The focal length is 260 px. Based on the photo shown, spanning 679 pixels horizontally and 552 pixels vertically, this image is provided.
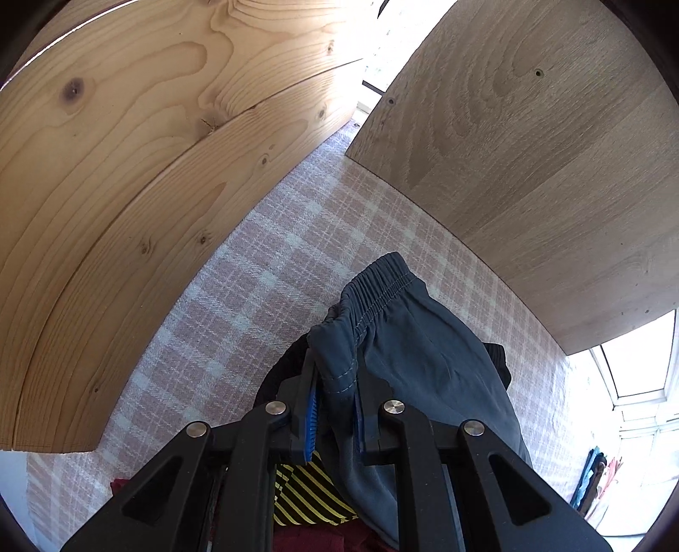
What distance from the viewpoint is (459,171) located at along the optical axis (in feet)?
0.731

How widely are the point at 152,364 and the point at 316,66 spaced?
25.5 cm

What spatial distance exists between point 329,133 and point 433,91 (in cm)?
12.5

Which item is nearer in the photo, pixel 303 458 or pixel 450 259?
pixel 303 458

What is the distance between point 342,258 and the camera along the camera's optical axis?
22.2cm

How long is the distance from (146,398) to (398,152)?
307mm

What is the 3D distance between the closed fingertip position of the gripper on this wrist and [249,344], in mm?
75

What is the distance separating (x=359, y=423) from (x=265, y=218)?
0.178 meters

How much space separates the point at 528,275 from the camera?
0.924ft

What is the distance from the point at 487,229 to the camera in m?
0.261

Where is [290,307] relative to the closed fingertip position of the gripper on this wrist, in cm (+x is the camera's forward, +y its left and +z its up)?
(6.3, 3.4, 1.9)

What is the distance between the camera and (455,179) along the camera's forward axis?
233 millimetres

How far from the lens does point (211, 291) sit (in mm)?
174

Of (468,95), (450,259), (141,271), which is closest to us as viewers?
(141,271)

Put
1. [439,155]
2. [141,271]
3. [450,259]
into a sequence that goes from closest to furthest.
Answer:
[141,271] → [439,155] → [450,259]

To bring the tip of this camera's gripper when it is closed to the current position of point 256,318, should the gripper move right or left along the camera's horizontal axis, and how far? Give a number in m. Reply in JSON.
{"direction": "left", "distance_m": 0.057}

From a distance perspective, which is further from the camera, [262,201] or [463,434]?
[262,201]

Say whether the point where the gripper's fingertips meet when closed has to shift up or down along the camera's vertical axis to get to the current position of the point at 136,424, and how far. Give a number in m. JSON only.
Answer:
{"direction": "down", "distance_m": 0.064}

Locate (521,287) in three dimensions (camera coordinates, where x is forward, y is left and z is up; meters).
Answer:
(0.303, -0.265, -0.001)

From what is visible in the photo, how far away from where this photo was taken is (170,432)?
13.4cm

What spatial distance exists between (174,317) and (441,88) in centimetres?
28.1

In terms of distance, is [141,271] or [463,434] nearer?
[463,434]

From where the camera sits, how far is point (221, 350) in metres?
0.166

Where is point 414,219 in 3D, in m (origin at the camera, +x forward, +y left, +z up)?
(0.271, -0.087, 0.074)

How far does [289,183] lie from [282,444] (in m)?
0.214

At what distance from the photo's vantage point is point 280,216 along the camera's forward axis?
21.1 cm

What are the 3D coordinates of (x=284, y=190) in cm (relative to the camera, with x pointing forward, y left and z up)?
(21.9, 4.6, 8.6)
